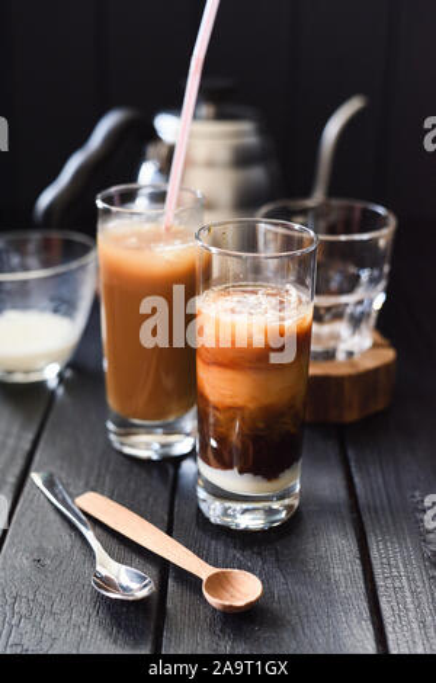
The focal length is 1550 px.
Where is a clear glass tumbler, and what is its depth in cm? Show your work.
Pixel: (252, 366)
Opposite edges: (246, 526), (257, 221)
Size in the image = sqrt((257 - 246)**2 + (526 - 221)**2) = 305 px
True size ~ 15.0 cm
Depth = focal length * true size / size in the image = 1550 * 15.0 / 305 = 76.2 cm
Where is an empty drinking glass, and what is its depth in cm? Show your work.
Pixel: (345, 269)
Opposite edges: (337, 199), (352, 355)
Size in the image = sqrt((352 - 337)**2 + (355 - 199)**2) = 157 px
True size ~ 9.2 cm
Depth = focal length * true size / size in the image = 1550 * 9.2 / 157 = 90.8 cm
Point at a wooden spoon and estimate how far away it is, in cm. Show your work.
Pixel: (176, 552)
Opposite edges: (79, 496), (255, 602)
Size in the image = sqrt((255 - 79)**2 + (602 - 496)**2) = 205 px
True size ~ 9.8 cm
Depth = focal length * true size / size in the image = 1550 * 9.8 / 205 = 74.1 cm
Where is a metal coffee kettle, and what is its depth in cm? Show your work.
Pixel: (151, 148)
Opposite edges: (41, 195), (271, 143)
Size in the image = sqrt((271 - 41)**2 + (195 - 143)**2) = 236 px
True size ~ 16.1 cm
Depth = focal length * true size / size in the image = 1550 * 16.1 / 236 = 105.7 cm
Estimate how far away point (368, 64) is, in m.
1.220
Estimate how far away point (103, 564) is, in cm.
74.3
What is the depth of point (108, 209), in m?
0.813
